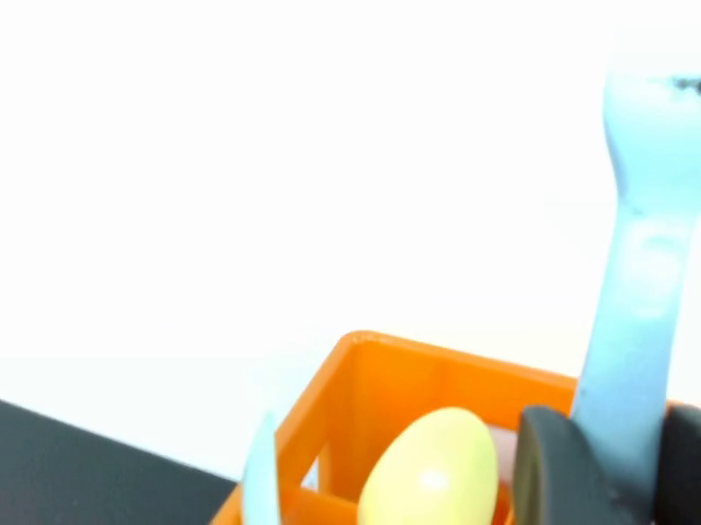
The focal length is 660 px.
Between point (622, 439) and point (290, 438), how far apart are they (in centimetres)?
10.8

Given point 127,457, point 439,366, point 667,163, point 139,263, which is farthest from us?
point 127,457

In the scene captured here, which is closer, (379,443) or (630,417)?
(630,417)

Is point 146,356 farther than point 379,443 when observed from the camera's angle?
Yes

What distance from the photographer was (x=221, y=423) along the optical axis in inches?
13.11

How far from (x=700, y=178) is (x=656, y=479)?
54mm

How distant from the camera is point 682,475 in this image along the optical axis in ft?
0.354

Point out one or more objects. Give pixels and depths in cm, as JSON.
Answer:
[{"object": "holder", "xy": [372, 373], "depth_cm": 23.2}, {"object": "fork", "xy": [641, 264], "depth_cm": 9.9}]

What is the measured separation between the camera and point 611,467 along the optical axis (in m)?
0.105

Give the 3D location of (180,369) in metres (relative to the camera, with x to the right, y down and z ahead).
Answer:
(-0.082, 0.045, 0.324)

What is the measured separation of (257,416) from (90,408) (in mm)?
106

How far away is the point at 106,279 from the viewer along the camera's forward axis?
0.311 metres

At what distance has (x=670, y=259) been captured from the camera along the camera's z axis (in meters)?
0.099

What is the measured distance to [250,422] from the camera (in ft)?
1.066

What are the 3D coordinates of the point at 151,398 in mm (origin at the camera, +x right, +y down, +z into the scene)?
(-101, 63, 343)

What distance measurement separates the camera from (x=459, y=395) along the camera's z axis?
22.2 centimetres

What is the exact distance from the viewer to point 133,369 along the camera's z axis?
1.104 ft

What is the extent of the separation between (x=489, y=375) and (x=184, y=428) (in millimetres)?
189
